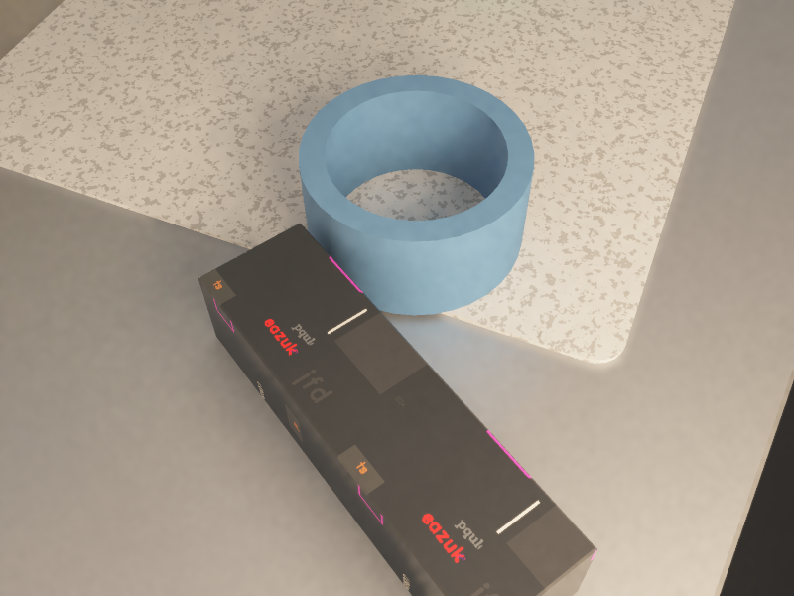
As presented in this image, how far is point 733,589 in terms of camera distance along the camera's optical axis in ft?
3.531

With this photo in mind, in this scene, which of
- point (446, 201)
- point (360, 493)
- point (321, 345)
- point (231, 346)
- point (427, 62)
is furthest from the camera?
point (427, 62)

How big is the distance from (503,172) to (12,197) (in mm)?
234

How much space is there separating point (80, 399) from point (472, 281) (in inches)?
6.52

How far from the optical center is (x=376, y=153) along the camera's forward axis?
40.6 cm

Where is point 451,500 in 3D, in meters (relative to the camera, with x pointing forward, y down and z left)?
(0.278, 0.065, -0.017)

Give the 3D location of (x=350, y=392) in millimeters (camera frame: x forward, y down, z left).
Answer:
(302, 33, 16)

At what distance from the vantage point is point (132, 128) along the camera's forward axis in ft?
1.442

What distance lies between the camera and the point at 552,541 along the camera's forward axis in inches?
10.60

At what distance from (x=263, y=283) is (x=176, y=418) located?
0.215 feet

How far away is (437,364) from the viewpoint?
357 millimetres

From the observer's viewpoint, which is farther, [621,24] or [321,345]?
[621,24]

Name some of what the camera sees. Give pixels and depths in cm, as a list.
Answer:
- box (389,430): 29.3 cm

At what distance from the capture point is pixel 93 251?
395 millimetres

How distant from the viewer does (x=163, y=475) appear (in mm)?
329

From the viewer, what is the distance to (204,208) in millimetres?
407

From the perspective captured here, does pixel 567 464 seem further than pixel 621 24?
No

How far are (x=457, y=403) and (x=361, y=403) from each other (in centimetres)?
3.3
